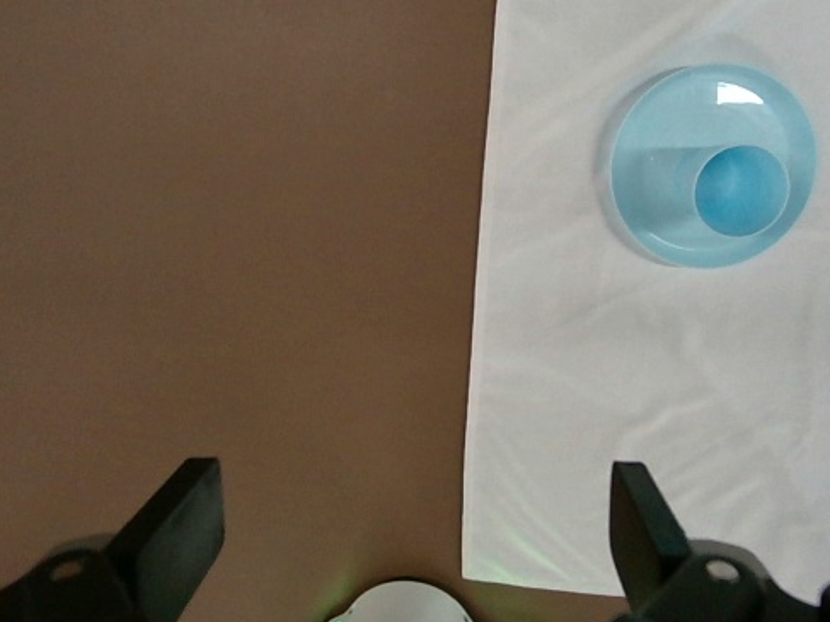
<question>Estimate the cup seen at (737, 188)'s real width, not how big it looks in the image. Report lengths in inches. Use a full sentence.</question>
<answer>From the image, the width of the cup seen at (737, 188) is estimated at 3.2 inches.</answer>
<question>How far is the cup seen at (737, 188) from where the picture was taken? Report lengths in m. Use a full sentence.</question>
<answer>The depth of the cup seen at (737, 188) is 0.598 meters.</answer>
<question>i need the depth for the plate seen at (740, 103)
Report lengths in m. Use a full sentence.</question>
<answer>Relative to the camera, the plate seen at (740, 103) sits at a depth of 0.589 meters.</answer>
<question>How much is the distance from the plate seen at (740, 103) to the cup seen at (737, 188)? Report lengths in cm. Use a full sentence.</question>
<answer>Measured point to point, the plate seen at (740, 103) and the cup seen at (737, 188) are 7.6 centimeters apart.</answer>
